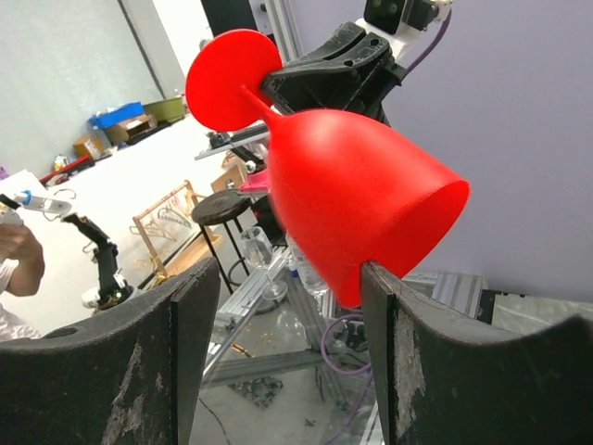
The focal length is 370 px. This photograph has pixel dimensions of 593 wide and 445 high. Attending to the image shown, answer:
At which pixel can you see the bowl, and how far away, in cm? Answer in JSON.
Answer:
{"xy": [357, 199], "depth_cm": 16.2}

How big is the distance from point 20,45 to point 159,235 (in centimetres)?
140.2

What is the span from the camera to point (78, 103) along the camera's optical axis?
2.469 metres

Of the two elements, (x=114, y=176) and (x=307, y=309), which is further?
(x=114, y=176)

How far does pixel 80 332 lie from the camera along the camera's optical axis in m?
0.075

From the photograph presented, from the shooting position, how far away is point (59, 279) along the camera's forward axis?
209.5cm

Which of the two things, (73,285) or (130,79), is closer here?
(73,285)

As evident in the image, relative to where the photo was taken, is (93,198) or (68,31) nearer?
(93,198)

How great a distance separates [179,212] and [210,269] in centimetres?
265.7

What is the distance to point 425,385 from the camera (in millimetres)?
72

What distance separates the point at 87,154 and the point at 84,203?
1.382ft

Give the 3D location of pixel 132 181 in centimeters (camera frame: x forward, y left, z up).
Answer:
(249.0, 117.8, 26.5)

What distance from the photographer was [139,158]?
100.35 inches

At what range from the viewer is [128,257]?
245.5 centimetres

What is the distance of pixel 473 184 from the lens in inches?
26.56

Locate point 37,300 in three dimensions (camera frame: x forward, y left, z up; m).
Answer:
(1.990, 1.470, -0.447)

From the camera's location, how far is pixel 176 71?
9.635 feet

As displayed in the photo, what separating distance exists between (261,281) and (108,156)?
6.494 feet
